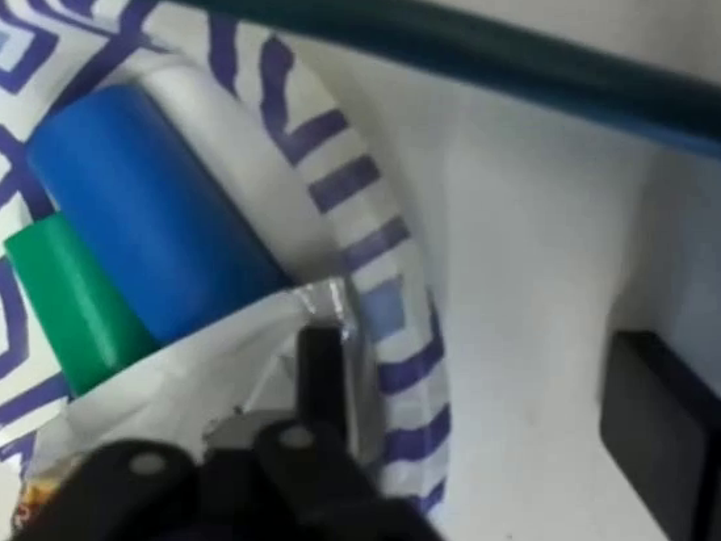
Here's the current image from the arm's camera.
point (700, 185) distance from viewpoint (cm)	15.4
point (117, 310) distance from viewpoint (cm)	21.6
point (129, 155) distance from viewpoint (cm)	19.4
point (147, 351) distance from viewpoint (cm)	21.5
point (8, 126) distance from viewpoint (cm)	21.6
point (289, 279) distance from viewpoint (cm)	20.3
